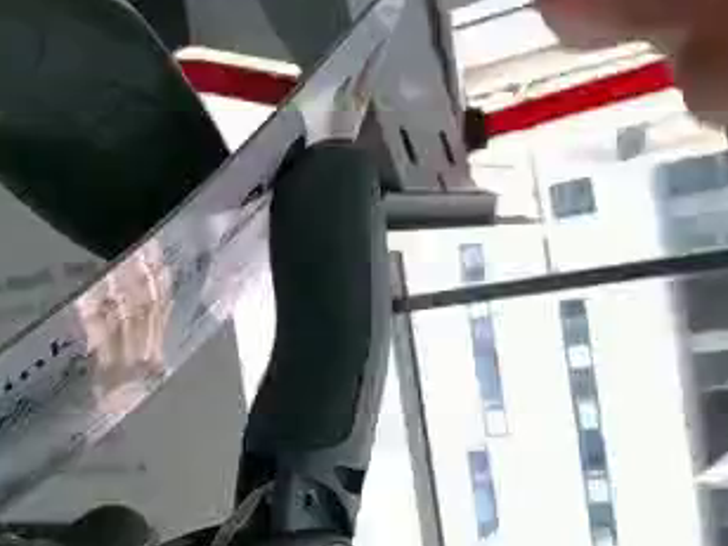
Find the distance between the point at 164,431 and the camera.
3.31 m
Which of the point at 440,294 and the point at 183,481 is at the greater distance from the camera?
the point at 440,294
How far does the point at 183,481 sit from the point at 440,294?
1.42 m
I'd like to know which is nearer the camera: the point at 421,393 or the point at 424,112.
the point at 424,112
